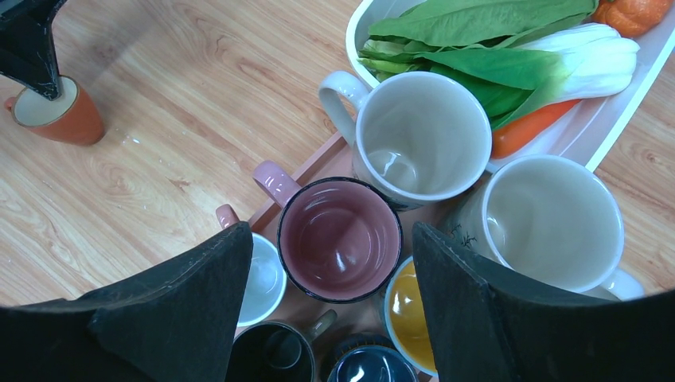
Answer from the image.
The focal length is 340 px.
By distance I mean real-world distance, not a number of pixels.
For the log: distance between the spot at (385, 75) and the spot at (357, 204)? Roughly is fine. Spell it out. Sixteen centimetres.
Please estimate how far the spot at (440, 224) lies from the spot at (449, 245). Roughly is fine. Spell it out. Twenty-four centimetres.
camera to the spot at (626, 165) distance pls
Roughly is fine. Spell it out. Forty centimetres.
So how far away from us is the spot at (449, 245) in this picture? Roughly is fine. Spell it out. Eleven centimetres.
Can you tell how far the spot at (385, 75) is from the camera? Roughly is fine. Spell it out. Thirty-five centimetres.
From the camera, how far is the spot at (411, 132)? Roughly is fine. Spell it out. Thirty-one centimetres.
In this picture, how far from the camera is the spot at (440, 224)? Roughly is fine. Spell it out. Thirty-four centimetres.
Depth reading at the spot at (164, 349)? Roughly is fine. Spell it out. Seven centimetres.
